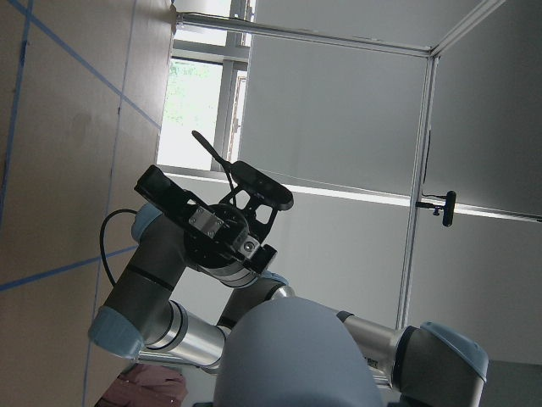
distance camera the point at [52, 266]
Tell me briefly.

The point at [52, 266] sits about 2.4 feet away.

The point at [328, 217] or the point at [152, 336], farther from camera? Tell me briefly.

The point at [328, 217], I'd say.

What's the range from the camera to the point at [373, 91]? Tell me briefly.

I'd estimate 8.2 feet.

Tell me the distance from the viewpoint to the point at [93, 51]. Tell me briefly.

The camera is 2.6 feet from the point at [93, 51].

Estimate the distance between the camera and the point at [316, 234]. Tell me briefly.

8.3 feet from the camera.

